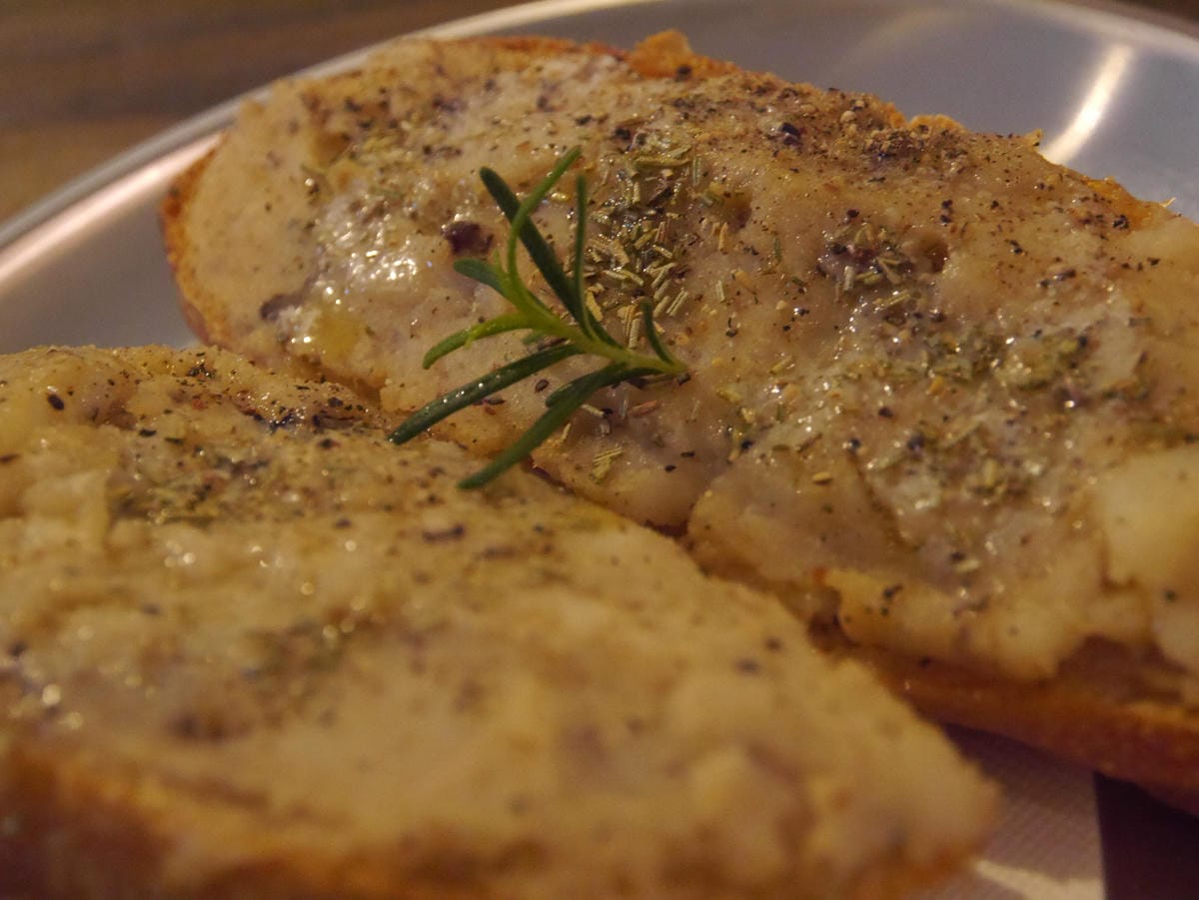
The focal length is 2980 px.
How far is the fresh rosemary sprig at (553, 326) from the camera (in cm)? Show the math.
Opposite edges: (389, 437), (652, 308)
True size: about 3.7 cm
Apparent size = sqrt((652 - 389)^2 + (437 - 308)^2) = 293 px
Depth = focal length * true size / apparent size = 2980 * 3.7 / 293 = 37.6 cm
